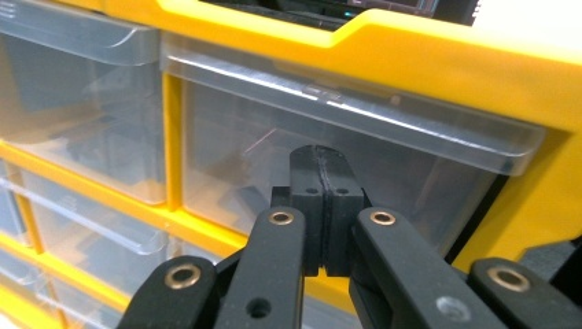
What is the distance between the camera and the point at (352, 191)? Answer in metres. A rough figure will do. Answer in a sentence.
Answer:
Along the camera's viewing axis, the point at (352, 191) is 0.08 m out.
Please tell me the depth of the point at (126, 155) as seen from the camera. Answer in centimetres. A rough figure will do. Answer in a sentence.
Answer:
The point at (126, 155) appears at a camera distance of 14 cm.
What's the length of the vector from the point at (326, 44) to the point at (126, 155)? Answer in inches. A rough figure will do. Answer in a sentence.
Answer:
Measured point to point, the point at (326, 44) and the point at (126, 155) are 4 in apart.
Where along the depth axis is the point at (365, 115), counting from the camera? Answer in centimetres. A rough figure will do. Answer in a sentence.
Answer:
The z-distance from the camera to the point at (365, 115) is 9 cm.
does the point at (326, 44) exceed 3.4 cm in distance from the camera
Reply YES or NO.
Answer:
YES
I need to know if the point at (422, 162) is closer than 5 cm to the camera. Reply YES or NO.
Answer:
NO
